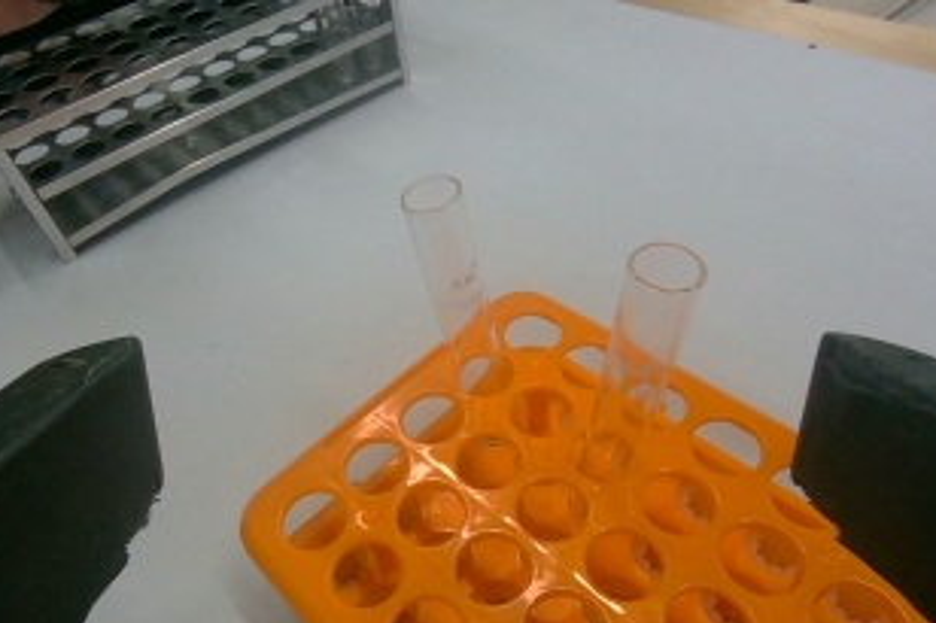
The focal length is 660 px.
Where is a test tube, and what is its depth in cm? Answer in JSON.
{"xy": [664, 268], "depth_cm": 12.6}
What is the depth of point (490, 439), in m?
0.189
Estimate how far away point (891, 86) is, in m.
0.363
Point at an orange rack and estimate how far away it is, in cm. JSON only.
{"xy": [524, 597], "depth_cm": 15.6}
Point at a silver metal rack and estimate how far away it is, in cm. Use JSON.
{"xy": [113, 110], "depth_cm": 35.9}
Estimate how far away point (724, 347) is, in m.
0.260
